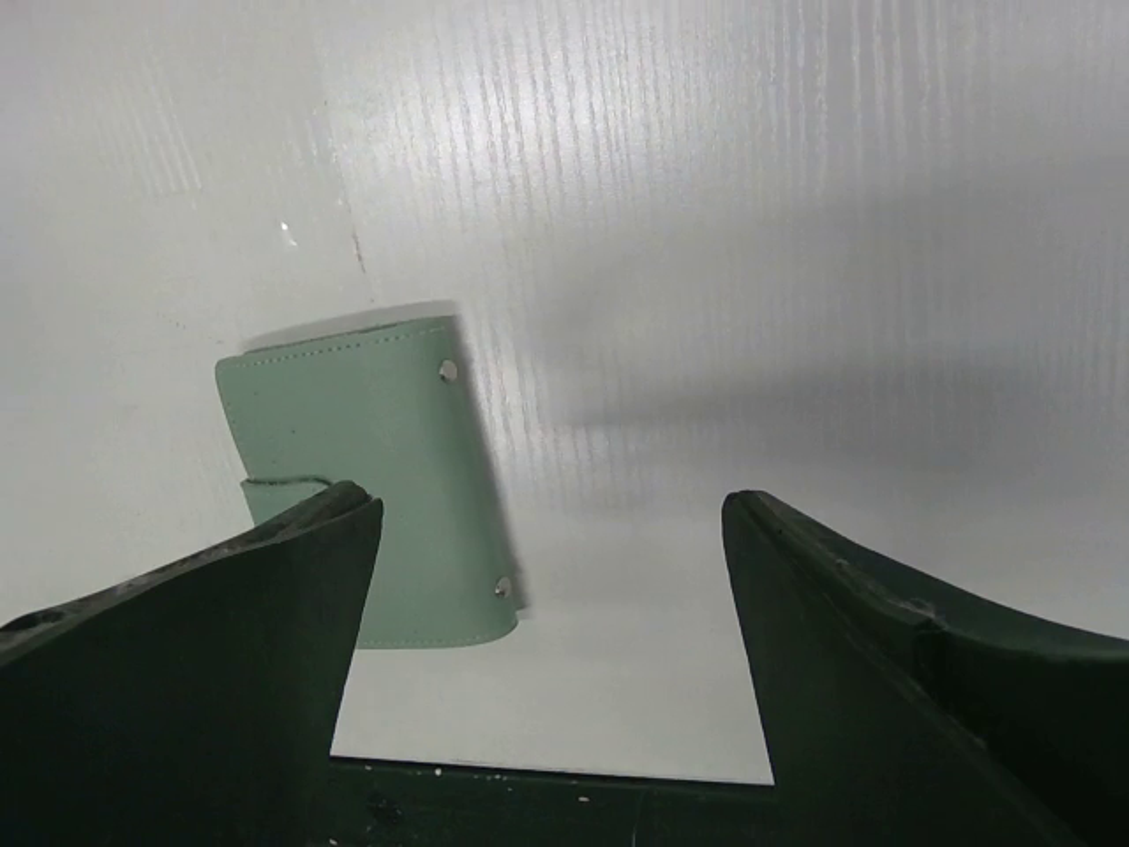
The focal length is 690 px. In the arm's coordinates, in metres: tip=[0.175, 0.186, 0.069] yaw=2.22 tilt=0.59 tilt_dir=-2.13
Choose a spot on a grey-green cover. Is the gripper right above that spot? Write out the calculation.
Grey-green cover: at (358, 406)
Spot straight below the gripper: (605, 423)
Offset right in the picture ≈ -0.071 m
Offset up in the picture ≈ 0.005 m
Picture right, in the arm's axes = (cos(yaw), sin(yaw)) = (cos(2.22), sin(2.22)) = (-0.605, 0.797)
Picture up, in the arm's axes = (-sin(yaw), cos(yaw)) = (-0.797, -0.605)
Move = offset right × picture right + offset up × picture up = -0.071 × (-0.605, 0.797) + 0.005 × (-0.797, -0.605) = (0.039, -0.060) m
Target = tip + move = (0.175, 0.186) + (0.039, -0.060) = (0.214, 0.126) m
Distance to move = √(0.039² + (-0.060)²) = 0.072 m
Lined up (within 0.02 m)? 0.072 ≥ 0.02, so no
